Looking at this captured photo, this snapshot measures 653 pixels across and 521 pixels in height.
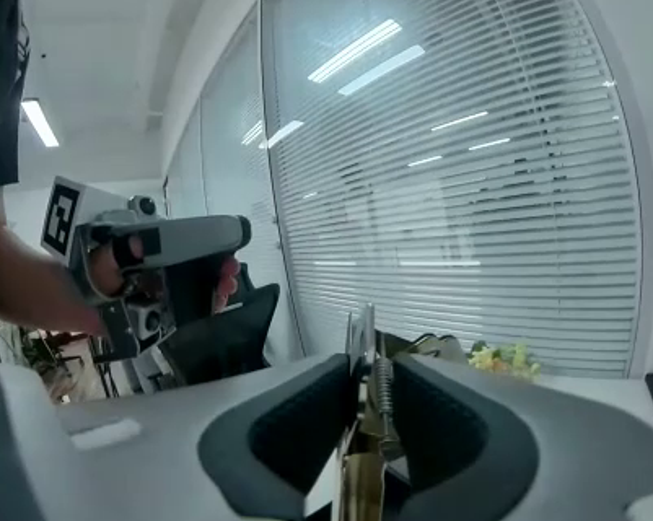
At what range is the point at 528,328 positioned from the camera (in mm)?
434

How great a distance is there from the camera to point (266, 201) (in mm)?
1115

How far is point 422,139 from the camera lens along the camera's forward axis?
0.522 m

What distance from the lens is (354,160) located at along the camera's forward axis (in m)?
0.703

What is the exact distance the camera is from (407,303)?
0.679 metres

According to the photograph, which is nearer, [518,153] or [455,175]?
[518,153]

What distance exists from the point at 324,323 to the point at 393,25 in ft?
3.460

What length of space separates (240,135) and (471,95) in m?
1.194

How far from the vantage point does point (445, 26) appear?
38.5cm

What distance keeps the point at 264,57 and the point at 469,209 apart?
3.772ft

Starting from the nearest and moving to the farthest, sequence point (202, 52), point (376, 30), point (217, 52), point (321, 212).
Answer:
point (376, 30) → point (321, 212) → point (217, 52) → point (202, 52)

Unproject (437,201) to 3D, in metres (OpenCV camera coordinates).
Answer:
(0.265, -0.141, 0.538)

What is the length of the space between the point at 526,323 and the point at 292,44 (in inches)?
49.34

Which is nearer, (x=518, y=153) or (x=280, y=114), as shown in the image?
(x=518, y=153)

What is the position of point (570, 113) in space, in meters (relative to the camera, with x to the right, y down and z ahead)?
(0.444, -0.266, 0.265)

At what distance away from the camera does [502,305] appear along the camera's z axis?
1.552ft

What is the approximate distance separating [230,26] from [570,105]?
1887 mm

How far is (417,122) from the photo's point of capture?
0.519 m

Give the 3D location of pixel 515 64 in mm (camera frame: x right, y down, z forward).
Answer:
(371, -396, 310)

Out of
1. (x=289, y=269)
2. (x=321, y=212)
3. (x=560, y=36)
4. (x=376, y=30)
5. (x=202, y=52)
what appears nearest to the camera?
(x=560, y=36)

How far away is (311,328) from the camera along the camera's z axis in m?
1.082

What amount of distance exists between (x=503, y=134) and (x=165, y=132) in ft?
15.172

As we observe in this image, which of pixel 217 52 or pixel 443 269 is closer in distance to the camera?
pixel 443 269
